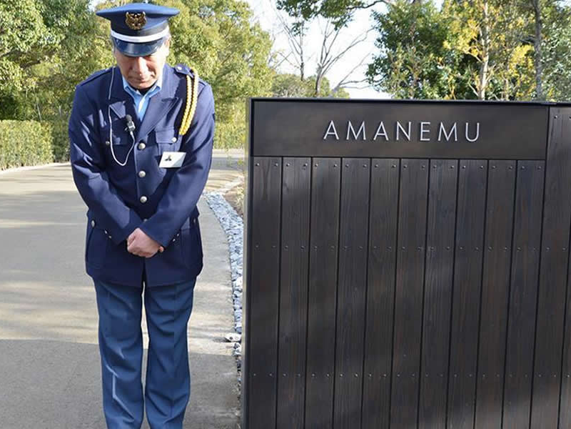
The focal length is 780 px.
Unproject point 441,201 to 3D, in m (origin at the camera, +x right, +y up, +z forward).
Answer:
(0.61, 0.05, 3.05)

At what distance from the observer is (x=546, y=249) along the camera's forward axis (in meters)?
3.09

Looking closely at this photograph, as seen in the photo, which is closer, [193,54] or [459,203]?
[459,203]

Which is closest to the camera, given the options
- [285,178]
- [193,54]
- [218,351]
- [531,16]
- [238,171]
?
[285,178]

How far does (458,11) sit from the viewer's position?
15.8m

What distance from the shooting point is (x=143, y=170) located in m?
3.12

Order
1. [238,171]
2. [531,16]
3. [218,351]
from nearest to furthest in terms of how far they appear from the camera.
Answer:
[218,351], [531,16], [238,171]

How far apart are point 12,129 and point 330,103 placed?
19819 mm

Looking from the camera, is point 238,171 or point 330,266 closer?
point 330,266

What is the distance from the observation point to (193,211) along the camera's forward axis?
329 cm

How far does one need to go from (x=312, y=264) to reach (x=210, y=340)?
6.94ft

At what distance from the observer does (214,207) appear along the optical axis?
40.9 feet

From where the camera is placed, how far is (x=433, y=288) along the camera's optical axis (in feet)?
10.2

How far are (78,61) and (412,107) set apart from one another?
79.4 ft

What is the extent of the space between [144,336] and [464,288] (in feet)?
8.69

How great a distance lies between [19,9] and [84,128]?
16.2m

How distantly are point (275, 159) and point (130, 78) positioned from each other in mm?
654

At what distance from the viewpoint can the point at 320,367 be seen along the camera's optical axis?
3108 mm

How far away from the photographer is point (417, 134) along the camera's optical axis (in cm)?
303

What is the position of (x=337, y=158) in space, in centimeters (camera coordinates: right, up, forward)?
(20, 22, 302)

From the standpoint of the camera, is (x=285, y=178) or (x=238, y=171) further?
(x=238, y=171)

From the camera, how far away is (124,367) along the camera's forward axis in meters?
3.25

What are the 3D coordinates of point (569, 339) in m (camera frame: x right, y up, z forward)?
(1.14, -0.50, 3.16)
